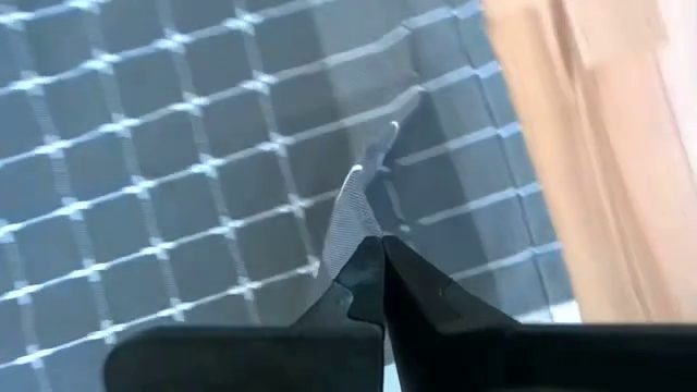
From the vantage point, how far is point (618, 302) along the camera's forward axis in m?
0.166

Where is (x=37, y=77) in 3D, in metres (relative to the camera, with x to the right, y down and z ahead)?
(-0.149, -0.058, 0.169)

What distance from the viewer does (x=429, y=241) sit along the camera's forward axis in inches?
6.60

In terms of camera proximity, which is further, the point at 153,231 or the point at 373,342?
the point at 153,231

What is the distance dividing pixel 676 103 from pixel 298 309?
0.670ft

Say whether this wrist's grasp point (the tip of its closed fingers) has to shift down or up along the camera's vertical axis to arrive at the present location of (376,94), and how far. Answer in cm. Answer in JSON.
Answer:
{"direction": "up", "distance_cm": 6.7}

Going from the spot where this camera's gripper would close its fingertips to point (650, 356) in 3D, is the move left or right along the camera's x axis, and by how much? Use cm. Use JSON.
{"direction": "right", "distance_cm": 1.9}

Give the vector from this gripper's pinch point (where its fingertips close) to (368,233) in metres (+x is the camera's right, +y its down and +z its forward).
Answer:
(0.000, -0.001, 0.058)

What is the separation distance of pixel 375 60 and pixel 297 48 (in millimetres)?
37

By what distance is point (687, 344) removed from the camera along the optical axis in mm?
34

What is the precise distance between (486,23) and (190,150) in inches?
6.06

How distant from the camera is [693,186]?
0.545 feet

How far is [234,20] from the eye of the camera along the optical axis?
0.168 metres

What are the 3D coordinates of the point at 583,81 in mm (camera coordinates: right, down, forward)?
(113, -55, 166)

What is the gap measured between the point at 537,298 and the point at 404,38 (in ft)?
0.456

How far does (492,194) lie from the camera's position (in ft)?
0.548

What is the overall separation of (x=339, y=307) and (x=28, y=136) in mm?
192

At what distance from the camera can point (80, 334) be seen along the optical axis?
171 millimetres

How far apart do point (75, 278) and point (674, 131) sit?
296mm

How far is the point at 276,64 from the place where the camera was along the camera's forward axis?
16.8 centimetres

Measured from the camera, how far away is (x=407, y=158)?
0.167 metres

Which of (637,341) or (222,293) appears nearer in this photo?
(637,341)

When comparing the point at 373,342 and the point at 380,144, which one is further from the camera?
the point at 380,144

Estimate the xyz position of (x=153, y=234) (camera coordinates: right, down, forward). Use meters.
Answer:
(-0.093, 0.018, 0.170)

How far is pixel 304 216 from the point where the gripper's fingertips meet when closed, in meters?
0.067
